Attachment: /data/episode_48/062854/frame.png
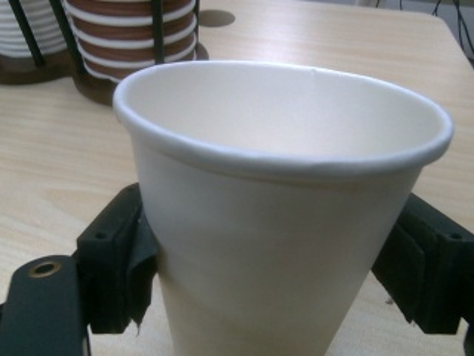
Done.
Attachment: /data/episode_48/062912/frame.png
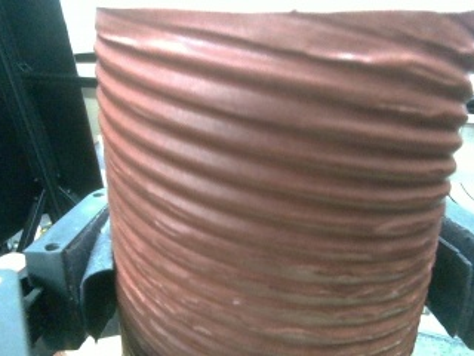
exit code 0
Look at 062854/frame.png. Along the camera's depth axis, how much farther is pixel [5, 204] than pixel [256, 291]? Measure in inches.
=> 4.1 inches
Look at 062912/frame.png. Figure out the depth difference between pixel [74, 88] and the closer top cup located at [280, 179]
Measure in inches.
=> 46.6 inches
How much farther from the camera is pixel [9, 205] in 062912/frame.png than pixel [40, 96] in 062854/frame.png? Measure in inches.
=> 40.2 inches
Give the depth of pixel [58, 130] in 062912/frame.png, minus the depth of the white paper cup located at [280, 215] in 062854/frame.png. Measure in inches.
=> 49.7 inches
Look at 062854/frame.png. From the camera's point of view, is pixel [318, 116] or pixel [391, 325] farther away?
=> pixel [391, 325]
